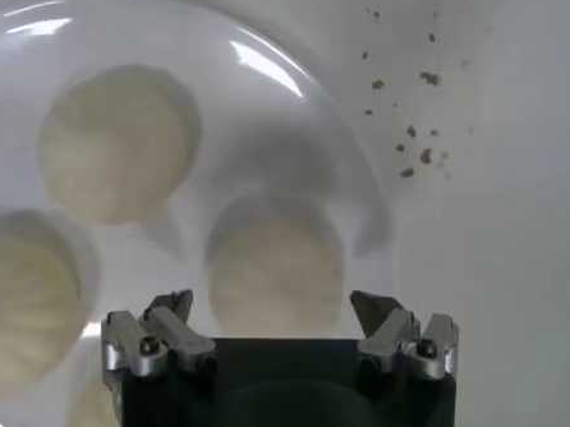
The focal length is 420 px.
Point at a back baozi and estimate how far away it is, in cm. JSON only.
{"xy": [275, 262], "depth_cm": 26.4}
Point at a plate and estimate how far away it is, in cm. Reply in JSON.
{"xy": [262, 97], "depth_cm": 25.3}
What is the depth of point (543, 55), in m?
0.31
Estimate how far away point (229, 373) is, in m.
0.14
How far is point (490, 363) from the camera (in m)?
0.29
